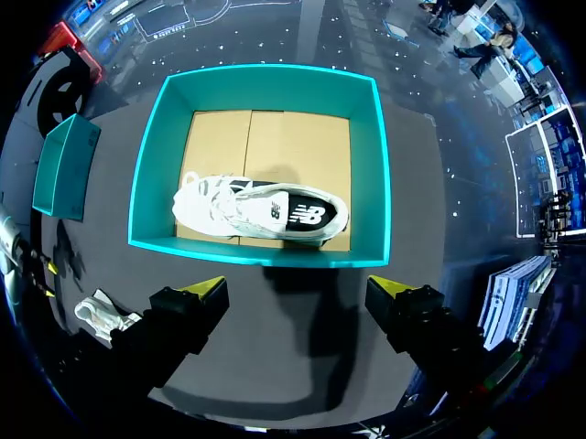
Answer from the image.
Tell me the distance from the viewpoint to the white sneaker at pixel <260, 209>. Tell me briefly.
263mm.
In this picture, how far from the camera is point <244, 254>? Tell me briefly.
Approximately 238mm.
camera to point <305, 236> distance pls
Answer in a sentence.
I'd say 261mm.
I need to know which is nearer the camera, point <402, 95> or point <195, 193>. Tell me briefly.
Going with point <195, 193>.
